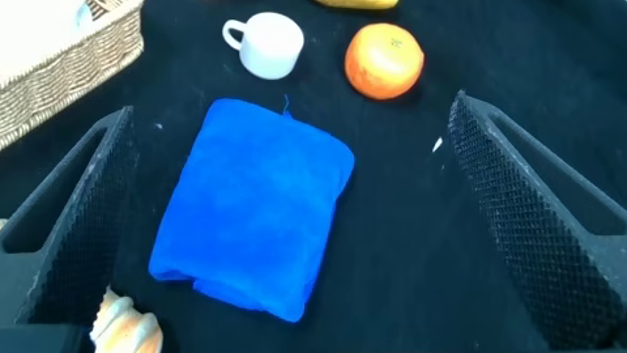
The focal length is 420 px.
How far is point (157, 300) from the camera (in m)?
0.283
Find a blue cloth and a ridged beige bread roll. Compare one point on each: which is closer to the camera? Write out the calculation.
Blue cloth: pixel (243, 233), depth: about 28.2 cm
Ridged beige bread roll: pixel (127, 334), depth: about 24.0 cm
Compare the depths: 24.0 < 28.2
Closer to the camera: ridged beige bread roll
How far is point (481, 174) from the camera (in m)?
0.109
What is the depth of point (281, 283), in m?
0.261
